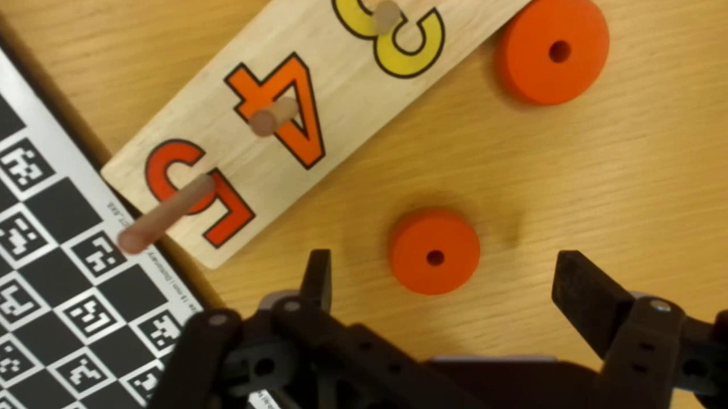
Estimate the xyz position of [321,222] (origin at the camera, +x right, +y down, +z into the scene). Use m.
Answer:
(-0.018, 0.006, 0.169)

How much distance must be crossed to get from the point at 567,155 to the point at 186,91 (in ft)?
0.47

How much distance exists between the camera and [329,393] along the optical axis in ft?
0.32

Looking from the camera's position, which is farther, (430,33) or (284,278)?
(284,278)

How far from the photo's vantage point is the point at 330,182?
163 mm

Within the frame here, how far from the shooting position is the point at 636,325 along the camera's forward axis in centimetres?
9.9

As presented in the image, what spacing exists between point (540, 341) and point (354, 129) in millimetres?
134

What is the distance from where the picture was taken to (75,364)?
0.569 ft

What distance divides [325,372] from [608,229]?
0.469ft

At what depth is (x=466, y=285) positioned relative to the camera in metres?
0.18

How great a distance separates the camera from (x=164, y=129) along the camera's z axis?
14.2 cm

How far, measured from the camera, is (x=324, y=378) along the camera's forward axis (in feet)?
0.31

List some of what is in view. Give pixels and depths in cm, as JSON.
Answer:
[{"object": "larger orange disc", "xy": [541, 68], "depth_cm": 14.3}, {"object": "numbered peg board", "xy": [352, 113], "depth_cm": 14.3}]

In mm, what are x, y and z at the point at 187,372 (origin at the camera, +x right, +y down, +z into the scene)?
(-38, 35, 89)

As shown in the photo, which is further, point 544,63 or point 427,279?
point 427,279

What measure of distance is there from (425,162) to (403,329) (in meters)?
0.08

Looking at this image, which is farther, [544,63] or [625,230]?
[625,230]

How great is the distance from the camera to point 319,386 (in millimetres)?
97
